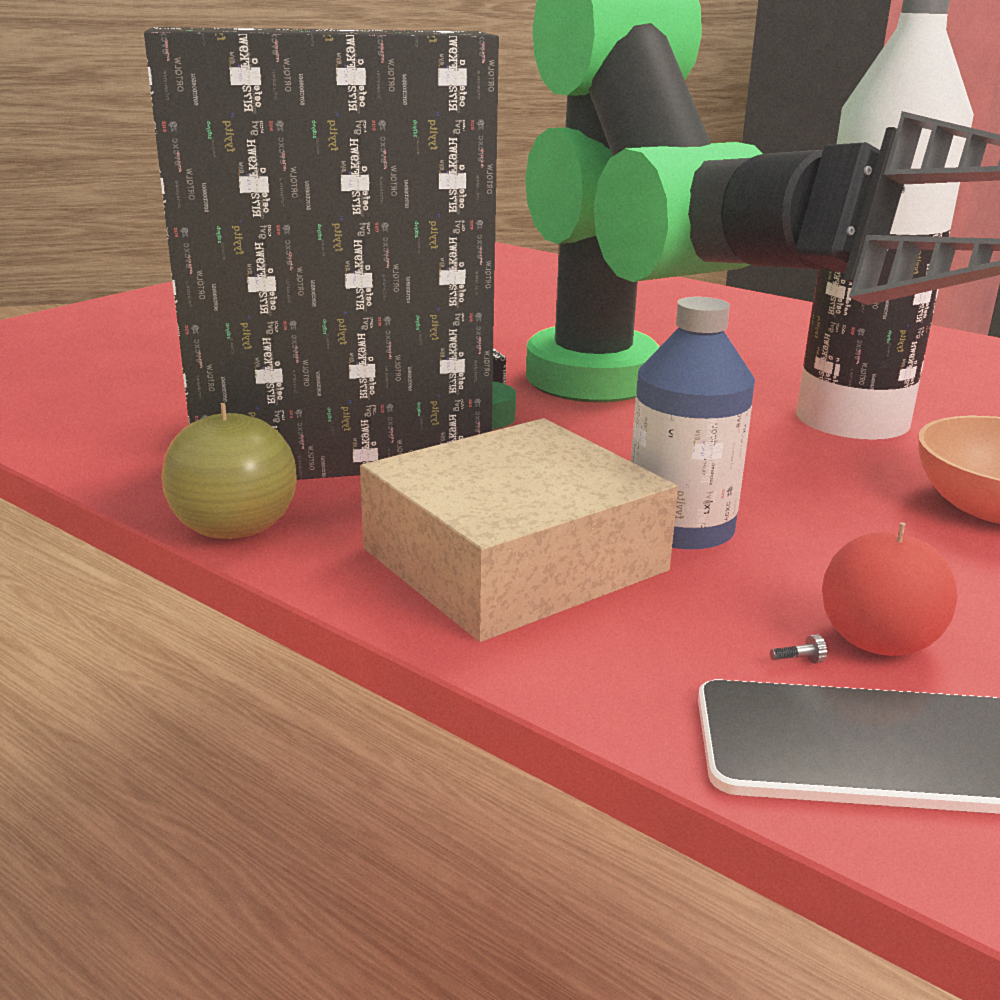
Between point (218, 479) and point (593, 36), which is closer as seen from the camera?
point (218, 479)

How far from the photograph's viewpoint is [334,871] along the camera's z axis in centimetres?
126.7

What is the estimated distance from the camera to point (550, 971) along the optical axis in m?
1.15

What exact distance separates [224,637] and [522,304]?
0.85 metres

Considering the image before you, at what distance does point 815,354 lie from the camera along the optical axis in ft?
2.68

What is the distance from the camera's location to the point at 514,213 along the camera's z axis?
3.71 meters

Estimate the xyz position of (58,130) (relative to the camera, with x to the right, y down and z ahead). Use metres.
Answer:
(-1.324, -1.108, 3.200)

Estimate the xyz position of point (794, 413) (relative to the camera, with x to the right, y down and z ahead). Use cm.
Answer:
(23.8, -7.0, 86.1)

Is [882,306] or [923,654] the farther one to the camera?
[882,306]

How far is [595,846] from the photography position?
1312 mm

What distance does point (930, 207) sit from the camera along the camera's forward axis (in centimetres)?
74.1

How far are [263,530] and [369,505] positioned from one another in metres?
0.07

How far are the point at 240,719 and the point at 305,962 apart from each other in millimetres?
447

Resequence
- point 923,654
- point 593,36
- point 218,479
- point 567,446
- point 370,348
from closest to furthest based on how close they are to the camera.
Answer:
point 923,654 < point 218,479 < point 567,446 < point 370,348 < point 593,36

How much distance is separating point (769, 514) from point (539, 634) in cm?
21.3

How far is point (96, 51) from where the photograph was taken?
10.301ft

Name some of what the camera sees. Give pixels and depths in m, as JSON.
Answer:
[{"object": "box", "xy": [332, 231], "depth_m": 0.661}]

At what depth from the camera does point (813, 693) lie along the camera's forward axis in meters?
0.51
